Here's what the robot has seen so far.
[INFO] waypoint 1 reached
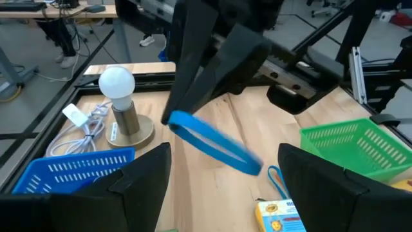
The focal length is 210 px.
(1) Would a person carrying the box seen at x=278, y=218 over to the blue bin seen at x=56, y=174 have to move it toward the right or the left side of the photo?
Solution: Left.
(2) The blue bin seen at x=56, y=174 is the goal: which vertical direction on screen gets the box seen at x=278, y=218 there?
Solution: Up.
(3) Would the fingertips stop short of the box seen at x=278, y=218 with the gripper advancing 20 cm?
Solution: No.
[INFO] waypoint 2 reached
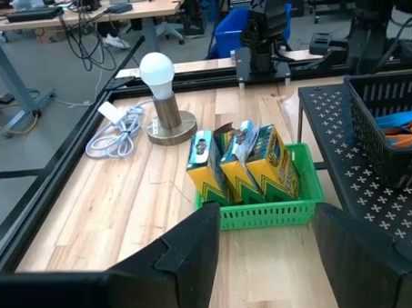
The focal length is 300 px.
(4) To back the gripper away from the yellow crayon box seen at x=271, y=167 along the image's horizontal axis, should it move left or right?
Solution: Left.
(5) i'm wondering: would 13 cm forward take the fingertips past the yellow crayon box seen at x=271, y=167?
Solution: No.
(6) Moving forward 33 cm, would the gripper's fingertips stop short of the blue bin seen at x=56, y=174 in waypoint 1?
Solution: No.
